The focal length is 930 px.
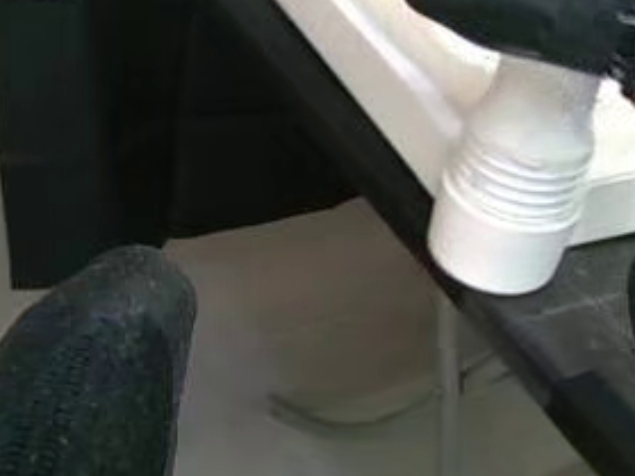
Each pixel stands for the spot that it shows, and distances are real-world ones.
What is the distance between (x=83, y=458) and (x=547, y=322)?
0.308 m

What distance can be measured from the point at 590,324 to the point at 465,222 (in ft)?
0.207

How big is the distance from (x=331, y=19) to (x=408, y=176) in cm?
11.5

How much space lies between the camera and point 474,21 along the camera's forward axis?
0.878ft

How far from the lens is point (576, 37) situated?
259 millimetres

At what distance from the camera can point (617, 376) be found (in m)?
0.341

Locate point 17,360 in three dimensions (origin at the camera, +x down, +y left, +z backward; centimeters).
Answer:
(1.0, 2.4, -7.5)

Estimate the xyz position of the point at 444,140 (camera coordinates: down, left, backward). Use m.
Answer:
(-0.043, -0.056, -0.402)

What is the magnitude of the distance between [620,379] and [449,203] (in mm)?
90

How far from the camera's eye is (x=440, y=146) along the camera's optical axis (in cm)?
40.5

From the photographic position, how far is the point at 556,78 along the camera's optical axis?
1.019 feet

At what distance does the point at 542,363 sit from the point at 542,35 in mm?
133

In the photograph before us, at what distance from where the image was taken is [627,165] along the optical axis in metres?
0.395

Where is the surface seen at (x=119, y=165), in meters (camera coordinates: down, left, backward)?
(-0.084, 0.225, -1.068)

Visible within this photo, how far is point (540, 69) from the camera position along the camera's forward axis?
12.23 inches

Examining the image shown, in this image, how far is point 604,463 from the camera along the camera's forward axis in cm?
32.3

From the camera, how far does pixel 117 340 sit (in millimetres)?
79
